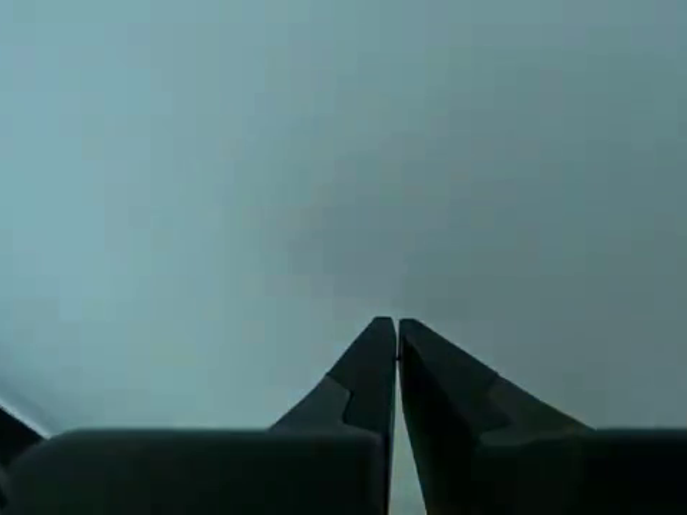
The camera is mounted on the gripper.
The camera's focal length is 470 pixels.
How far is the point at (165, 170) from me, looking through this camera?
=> Around 124 mm.
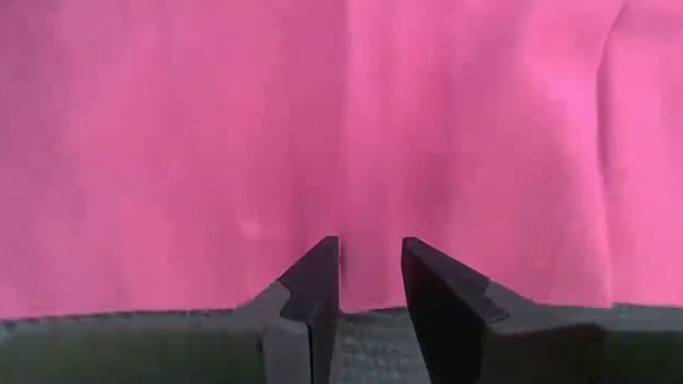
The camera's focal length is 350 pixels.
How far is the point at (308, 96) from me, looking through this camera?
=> Around 123 mm.
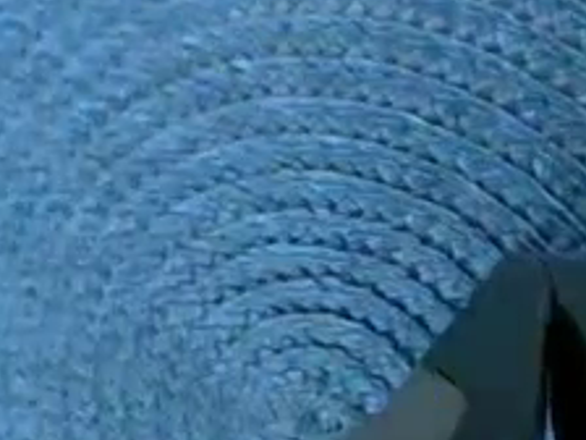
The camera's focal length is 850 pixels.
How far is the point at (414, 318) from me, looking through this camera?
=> Around 108 mm.
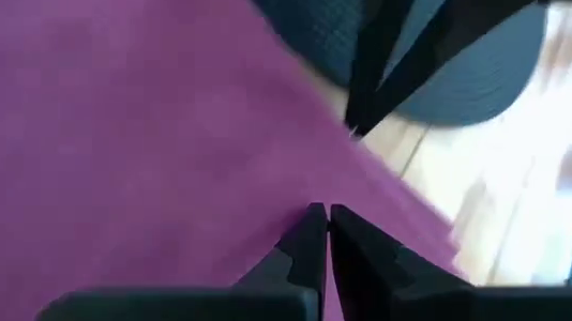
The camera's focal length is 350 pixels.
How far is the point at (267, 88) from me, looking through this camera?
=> Around 118 mm.
